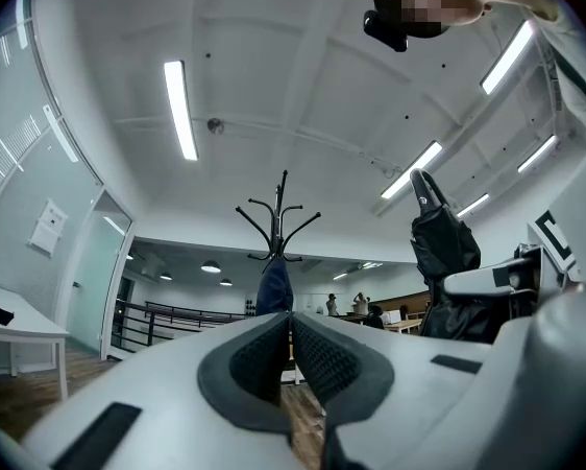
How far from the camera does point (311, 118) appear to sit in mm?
2207

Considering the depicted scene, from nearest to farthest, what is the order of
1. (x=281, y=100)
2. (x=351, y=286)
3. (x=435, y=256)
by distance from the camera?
(x=435, y=256) → (x=281, y=100) → (x=351, y=286)

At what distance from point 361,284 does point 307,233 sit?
4.636 meters

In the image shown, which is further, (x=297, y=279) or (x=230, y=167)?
(x=297, y=279)

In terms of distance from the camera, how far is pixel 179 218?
104.76 inches

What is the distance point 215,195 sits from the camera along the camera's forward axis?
3.056 m

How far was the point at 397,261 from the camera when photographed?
147.17 inches

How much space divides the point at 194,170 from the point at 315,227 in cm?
286.5

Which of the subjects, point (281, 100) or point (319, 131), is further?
point (319, 131)

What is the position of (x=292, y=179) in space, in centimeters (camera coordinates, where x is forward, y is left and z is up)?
(325.6, 1.0, 119.6)

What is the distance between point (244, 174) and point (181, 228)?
5.400ft

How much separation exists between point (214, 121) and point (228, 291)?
6606 millimetres

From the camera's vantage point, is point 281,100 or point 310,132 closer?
point 281,100

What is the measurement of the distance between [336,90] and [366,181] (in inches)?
79.75

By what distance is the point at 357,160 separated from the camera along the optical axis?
2841mm

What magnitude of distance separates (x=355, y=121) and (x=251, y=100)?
1683 millimetres

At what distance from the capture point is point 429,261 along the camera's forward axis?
0.551 ft

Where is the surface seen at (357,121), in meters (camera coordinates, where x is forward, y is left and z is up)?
(2.194, -1.073, 1.887)

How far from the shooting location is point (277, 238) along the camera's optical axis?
679 mm

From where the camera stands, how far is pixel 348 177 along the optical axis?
3.215 metres

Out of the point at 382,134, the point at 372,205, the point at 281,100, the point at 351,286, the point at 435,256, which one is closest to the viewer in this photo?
the point at 435,256

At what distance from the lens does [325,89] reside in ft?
5.877

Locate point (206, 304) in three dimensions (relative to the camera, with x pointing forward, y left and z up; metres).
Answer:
(5.987, 3.712, -3.012)
